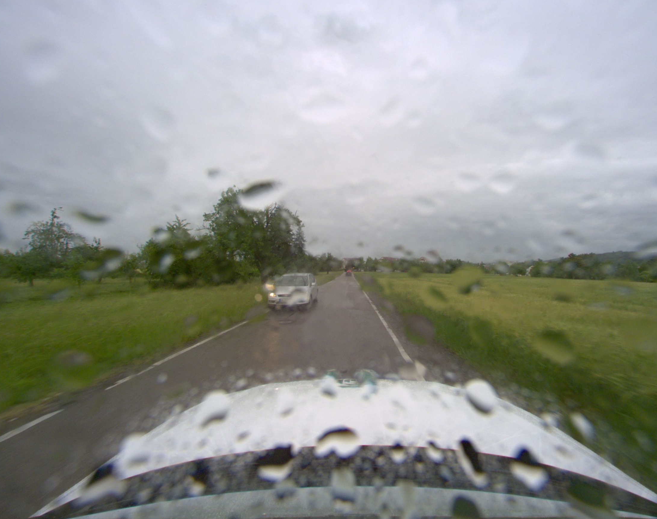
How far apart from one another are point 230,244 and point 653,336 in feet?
77.4

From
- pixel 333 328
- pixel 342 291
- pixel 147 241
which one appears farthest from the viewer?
pixel 147 241

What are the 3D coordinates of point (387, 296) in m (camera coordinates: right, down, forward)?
(3.07, 1.90, 14.67)

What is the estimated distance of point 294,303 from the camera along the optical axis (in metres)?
12.1

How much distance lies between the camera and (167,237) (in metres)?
37.8

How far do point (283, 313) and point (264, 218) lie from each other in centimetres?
1543

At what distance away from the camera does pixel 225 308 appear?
9106 mm

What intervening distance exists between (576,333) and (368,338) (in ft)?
12.3

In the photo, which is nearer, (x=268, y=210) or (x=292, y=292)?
(x=292, y=292)

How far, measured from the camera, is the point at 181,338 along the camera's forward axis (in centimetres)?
690

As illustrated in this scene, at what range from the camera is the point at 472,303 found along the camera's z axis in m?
8.14

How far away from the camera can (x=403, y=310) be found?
962cm

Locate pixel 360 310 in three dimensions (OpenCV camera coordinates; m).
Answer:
(1.32, 2.02, 11.54)

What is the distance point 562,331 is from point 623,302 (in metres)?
10.1

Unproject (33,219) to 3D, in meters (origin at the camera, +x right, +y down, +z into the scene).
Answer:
(-25.70, -3.37, 27.20)

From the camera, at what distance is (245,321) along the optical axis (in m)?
10.6

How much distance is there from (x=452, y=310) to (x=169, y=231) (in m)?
38.7

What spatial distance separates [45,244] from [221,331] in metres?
29.6

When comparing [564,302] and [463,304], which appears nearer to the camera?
[463,304]

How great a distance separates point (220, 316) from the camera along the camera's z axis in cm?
886

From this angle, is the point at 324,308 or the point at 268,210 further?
the point at 268,210

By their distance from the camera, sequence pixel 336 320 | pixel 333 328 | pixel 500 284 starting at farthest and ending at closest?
1. pixel 500 284
2. pixel 336 320
3. pixel 333 328

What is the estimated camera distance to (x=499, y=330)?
15.1ft
